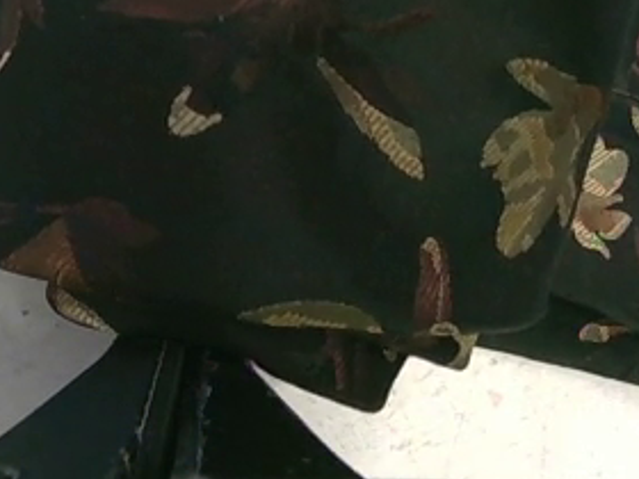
Report the depth value at pixel (576, 268). Use inches.
7
Quick one: pixel (167, 473) nearer the lens than pixel (112, 199)?
Yep
Can you measure pixel (471, 156) to pixel (167, 473) (inches)?
2
what is distance of pixel (439, 313) to the camera
Use inches.
5
how far apart pixel (112, 199) and pixel (446, 320)
Use inches.
2
I'd like the distance from the camera to pixel (471, 156). Use inches.
5
Distance of pixel (576, 268) relative to pixel (439, 313) (inches)?
2
